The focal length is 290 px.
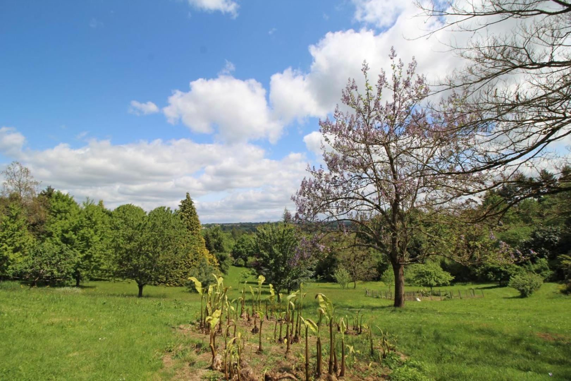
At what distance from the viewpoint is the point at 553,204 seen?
6.93 metres

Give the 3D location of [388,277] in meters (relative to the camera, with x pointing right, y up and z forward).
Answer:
(12.39, -10.45, 34.62)

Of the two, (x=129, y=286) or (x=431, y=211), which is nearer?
(x=431, y=211)

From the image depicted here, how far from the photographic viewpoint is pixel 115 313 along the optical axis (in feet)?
29.3

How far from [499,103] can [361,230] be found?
33.2ft

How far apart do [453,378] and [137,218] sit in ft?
70.9

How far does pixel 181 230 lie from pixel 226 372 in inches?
941

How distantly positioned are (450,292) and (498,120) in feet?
90.9

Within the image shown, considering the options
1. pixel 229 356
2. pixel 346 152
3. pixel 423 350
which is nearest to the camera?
pixel 229 356

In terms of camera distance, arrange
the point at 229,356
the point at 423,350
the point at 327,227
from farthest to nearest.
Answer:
the point at 327,227 > the point at 423,350 > the point at 229,356

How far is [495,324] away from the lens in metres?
9.15

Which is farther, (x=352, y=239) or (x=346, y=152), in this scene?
(x=352, y=239)

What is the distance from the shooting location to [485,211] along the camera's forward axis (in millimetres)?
6117

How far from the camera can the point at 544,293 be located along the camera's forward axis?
81.1 feet

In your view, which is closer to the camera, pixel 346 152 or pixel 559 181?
pixel 559 181

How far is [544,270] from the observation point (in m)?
30.5

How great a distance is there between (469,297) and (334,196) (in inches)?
871

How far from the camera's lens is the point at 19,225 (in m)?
23.8

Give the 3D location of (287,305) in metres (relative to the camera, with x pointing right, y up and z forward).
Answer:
(0.04, -2.21, 5.55)

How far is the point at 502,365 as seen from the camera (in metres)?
5.93

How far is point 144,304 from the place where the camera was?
442 inches

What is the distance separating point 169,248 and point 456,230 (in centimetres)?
1886

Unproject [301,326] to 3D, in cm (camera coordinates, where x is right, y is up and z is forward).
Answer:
(42, -358, 763)
